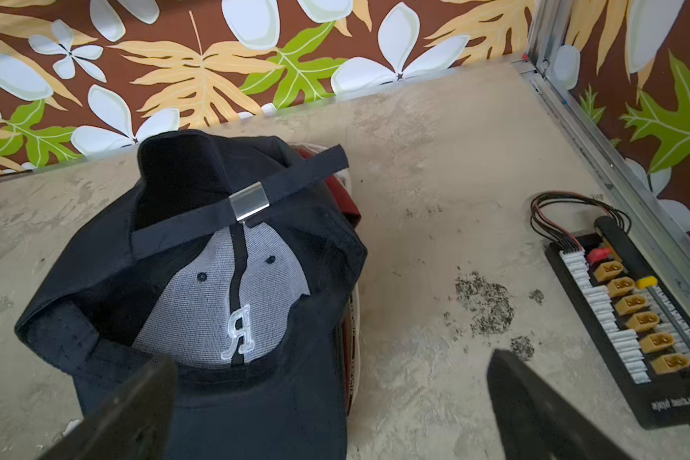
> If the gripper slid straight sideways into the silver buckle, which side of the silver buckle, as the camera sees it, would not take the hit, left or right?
Left
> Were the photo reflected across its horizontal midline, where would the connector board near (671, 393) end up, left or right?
Right
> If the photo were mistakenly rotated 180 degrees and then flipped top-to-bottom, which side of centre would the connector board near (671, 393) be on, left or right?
Left
